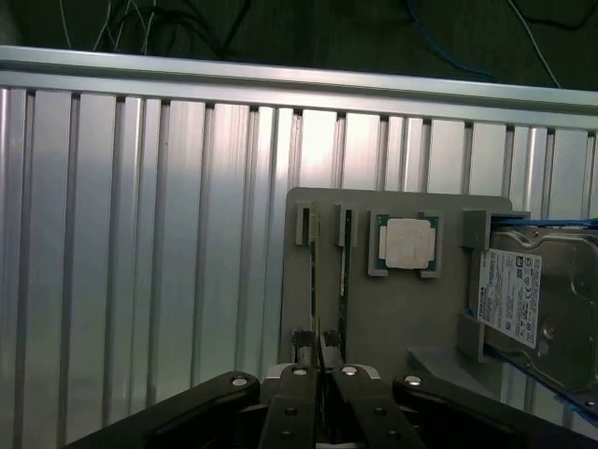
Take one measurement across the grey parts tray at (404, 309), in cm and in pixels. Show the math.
Real span ≈ 16.8 cm
Edges: (391, 378), (399, 193)
Apparent span = √((399 - 391)² + (378 - 193)²) = 185 px
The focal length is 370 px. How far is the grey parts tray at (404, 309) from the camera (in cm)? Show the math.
Distance from the camera = focal length · real span / apparent span = 370 · 16.8 / 185 = 33.6 cm
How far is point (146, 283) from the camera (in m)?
0.334
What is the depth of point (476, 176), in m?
0.341
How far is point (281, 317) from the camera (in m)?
0.332
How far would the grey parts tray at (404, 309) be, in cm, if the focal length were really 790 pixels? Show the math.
Distance from the camera = focal length · real span / apparent span = 790 · 16.8 / 185 = 71.7 cm
